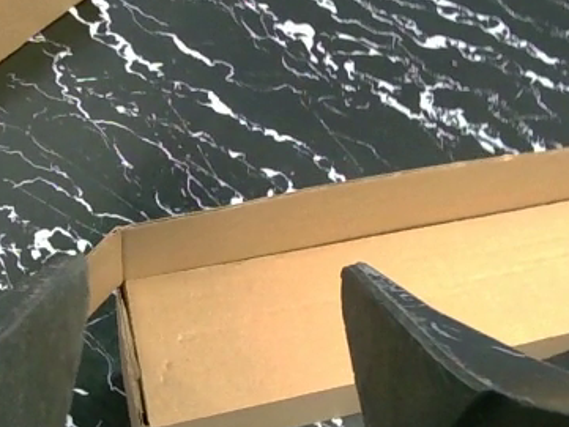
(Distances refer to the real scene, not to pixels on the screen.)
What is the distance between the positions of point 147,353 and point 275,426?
0.168m

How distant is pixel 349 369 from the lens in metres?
0.256

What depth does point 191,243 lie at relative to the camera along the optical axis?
235mm

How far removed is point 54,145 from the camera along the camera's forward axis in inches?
19.06

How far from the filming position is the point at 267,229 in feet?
0.804

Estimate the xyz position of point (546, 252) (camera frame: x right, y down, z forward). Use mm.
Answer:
(120, 18, 297)

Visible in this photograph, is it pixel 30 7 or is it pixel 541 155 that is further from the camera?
pixel 30 7

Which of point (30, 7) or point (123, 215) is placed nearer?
point (123, 215)

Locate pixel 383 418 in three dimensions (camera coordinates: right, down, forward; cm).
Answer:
(1.8, 3.7, 11.5)

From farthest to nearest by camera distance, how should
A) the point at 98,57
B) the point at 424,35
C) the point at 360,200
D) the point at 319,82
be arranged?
1. the point at 424,35
2. the point at 319,82
3. the point at 98,57
4. the point at 360,200

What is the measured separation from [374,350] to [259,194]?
1.260ft

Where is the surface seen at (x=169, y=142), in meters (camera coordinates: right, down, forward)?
(-0.097, -0.060, 0.508)

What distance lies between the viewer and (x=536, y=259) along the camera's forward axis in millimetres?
295

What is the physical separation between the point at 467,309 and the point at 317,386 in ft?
0.251

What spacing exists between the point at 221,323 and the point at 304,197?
0.212 feet

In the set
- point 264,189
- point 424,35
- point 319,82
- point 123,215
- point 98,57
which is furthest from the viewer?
point 424,35

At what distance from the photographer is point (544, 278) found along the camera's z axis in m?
0.291

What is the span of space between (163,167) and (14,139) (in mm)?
123

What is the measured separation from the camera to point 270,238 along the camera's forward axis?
0.254 metres

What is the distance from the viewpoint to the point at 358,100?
0.571 metres

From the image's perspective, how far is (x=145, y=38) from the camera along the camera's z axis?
0.558 metres

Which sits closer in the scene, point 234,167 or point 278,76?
point 234,167

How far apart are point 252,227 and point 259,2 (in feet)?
1.408
